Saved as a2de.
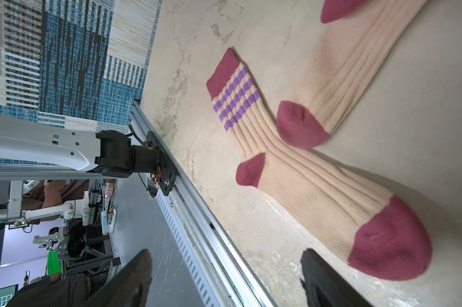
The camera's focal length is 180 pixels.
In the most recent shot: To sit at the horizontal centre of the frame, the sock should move left.
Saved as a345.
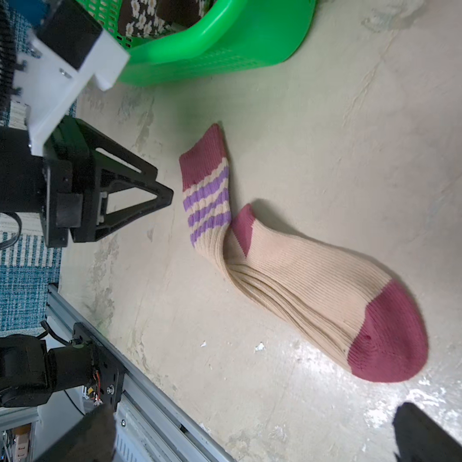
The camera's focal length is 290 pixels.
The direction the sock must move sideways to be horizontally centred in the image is left.
